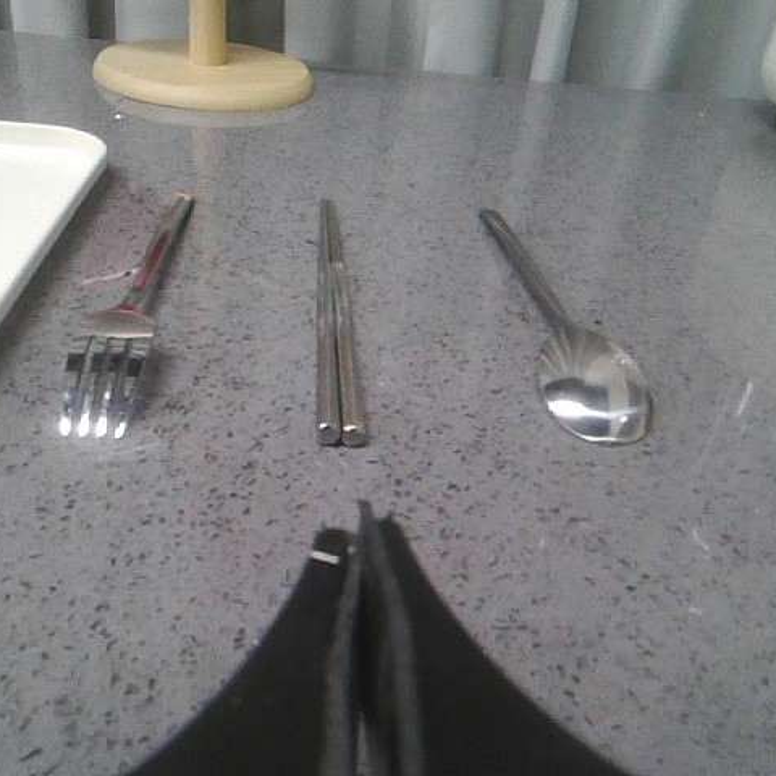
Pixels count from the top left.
gap between jaw tips and the silver fork? No need to be exact.
Answer: Distance from the claw tips to the silver fork is estimated at 0.15 m.
gap between jaw tips and the spoon? No need to be exact.
Answer: Distance from the claw tips to the spoon is estimated at 0.18 m.
